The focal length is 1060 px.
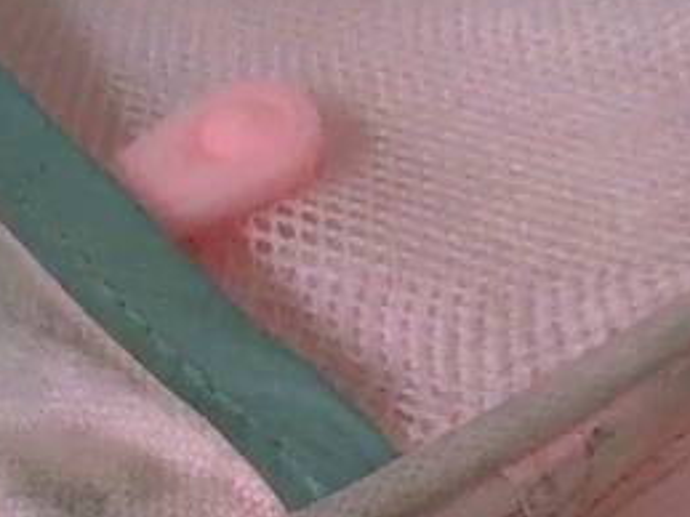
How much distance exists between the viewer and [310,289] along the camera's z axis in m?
0.100

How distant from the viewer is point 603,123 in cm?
11.0

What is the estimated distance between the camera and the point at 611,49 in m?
0.117

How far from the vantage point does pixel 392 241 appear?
10.3cm

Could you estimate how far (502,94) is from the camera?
11.4 centimetres

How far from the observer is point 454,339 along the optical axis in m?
0.095
